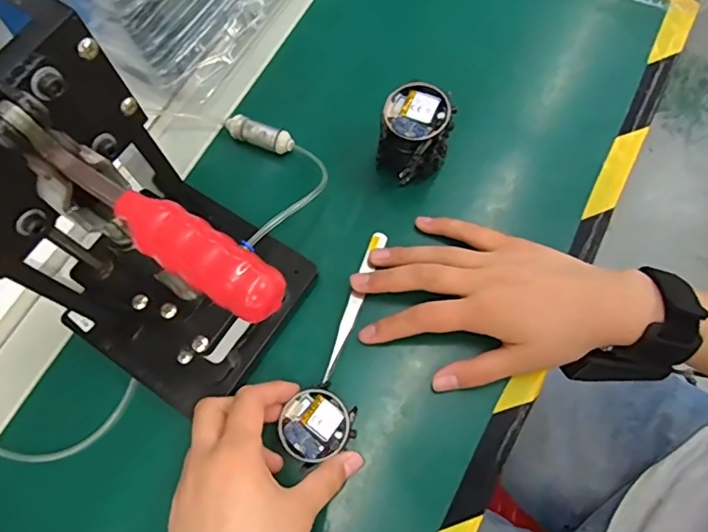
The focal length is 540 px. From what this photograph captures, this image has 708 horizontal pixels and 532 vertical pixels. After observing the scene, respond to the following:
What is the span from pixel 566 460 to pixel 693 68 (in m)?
1.26

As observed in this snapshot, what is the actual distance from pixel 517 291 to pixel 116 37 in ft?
1.04

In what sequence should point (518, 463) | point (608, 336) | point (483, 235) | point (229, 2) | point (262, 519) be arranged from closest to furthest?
1. point (262, 519)
2. point (608, 336)
3. point (483, 235)
4. point (229, 2)
5. point (518, 463)

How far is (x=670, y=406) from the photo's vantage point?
502 millimetres

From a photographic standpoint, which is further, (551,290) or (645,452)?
(645,452)

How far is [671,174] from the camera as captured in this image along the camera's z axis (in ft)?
4.07

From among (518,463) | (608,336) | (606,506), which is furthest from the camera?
(518,463)

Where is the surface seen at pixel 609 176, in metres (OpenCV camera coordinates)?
(0.190, -0.066, 0.399)

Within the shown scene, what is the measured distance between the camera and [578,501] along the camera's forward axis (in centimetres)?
52.2

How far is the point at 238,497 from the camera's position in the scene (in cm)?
27.2

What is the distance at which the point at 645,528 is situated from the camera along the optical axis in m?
0.43

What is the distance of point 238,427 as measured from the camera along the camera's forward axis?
298 mm

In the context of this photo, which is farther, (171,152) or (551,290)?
(171,152)

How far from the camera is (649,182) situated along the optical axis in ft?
4.05

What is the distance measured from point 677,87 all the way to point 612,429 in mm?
1163

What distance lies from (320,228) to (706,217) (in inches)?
44.65

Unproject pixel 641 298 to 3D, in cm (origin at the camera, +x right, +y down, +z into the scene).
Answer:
(17.5, 2.0, 32.7)

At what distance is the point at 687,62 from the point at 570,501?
129.5cm

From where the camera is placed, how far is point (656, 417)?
0.50 m

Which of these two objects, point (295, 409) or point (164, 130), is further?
point (164, 130)

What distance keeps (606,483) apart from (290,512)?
1.142ft

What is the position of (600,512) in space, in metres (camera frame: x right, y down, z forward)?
(0.221, 0.221, 0.481)

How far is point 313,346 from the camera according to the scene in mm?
368
